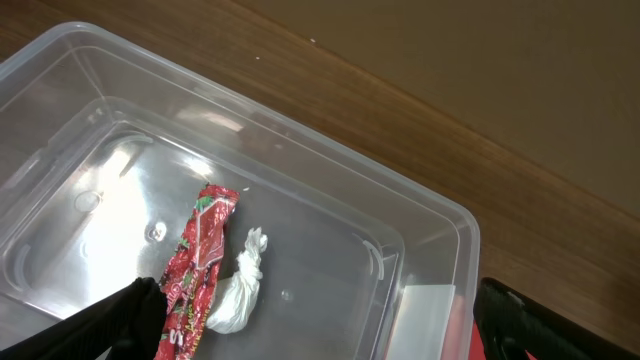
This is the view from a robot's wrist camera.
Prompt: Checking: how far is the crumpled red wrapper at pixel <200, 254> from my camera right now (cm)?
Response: 24.8 cm

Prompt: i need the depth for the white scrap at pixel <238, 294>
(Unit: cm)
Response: 24.2 cm

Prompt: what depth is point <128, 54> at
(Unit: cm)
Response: 22.7 cm

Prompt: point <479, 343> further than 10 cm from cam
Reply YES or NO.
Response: YES

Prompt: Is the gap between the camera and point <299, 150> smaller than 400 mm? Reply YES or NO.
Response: YES

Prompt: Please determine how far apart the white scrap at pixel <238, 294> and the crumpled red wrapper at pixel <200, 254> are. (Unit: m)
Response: 0.042 m

